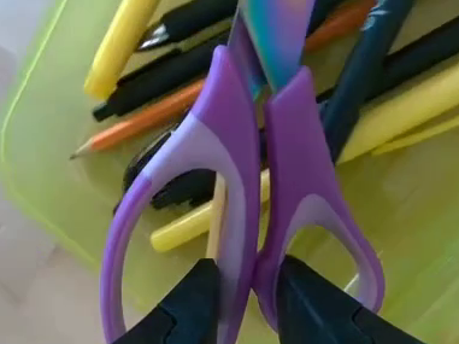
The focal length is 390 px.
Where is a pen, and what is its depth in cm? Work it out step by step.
Position in the image: (135, 11)
Endpoints: (107, 31), (135, 45)
Apparent span = √((135 − 107)² + (45 − 31)²) = 31 px
Real span ≈ 1.1 cm
Depth = focal length × real span / apparent span = 390 × 1.1 / 31 = 13.8 cm
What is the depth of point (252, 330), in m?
0.147
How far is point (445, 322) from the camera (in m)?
0.130
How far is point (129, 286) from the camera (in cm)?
15.8
